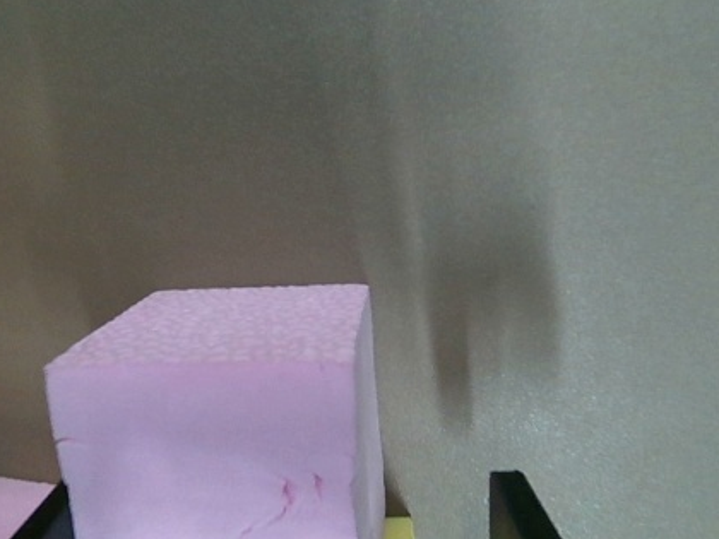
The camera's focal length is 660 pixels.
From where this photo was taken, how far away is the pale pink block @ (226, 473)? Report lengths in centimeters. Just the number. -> 12.4
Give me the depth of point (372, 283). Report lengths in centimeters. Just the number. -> 18.0
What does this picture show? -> A pale pink foam-like block stands on a smooth greyish surface, with dark gripper fingertips, a bit of another pink item and a small bit of yellow at the bottom edge.
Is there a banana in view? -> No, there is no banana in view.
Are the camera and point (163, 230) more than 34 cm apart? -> no
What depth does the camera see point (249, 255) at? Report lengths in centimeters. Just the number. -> 18.1
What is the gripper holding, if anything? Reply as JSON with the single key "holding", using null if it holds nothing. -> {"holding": null}
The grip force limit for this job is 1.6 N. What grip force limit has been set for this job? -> 1.6 N
